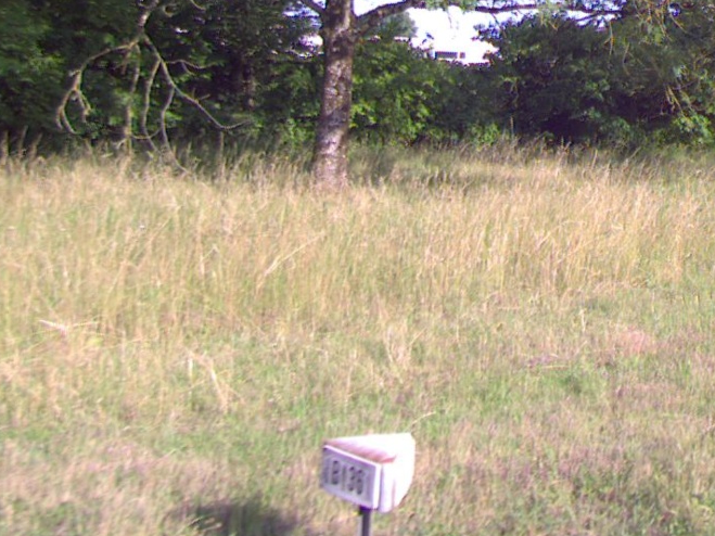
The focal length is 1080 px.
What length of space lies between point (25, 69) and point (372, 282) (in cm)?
1156

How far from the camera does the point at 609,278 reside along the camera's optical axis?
9.32 meters

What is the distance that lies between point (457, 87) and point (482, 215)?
1829 centimetres

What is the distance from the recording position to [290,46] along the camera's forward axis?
26776mm

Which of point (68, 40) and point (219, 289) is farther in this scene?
point (68, 40)

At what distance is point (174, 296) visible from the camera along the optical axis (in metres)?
8.04

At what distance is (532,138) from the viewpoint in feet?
81.2

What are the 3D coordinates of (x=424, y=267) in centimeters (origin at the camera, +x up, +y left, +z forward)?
(0, -55, 881)

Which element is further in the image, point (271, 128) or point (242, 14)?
point (271, 128)

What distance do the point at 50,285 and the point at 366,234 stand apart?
8.11ft

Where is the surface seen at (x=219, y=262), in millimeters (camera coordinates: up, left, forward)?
(64, 1015, 8660)

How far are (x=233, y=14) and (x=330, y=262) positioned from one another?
49.0ft

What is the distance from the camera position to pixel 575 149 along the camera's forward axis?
2548 cm

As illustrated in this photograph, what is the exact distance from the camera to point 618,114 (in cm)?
2701

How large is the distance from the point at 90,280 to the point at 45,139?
1223cm

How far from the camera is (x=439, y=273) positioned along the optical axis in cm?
866

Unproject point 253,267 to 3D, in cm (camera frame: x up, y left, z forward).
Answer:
(2, 78, 882)

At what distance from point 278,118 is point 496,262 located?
16.9 m

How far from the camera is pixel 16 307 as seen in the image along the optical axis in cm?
763

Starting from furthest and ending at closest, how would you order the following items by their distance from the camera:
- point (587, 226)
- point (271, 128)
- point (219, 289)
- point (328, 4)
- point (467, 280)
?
point (271, 128) > point (328, 4) > point (587, 226) > point (467, 280) > point (219, 289)

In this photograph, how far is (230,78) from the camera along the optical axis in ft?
81.1

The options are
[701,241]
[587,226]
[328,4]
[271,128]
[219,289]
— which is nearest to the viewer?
[219,289]

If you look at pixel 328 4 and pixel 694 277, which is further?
pixel 328 4
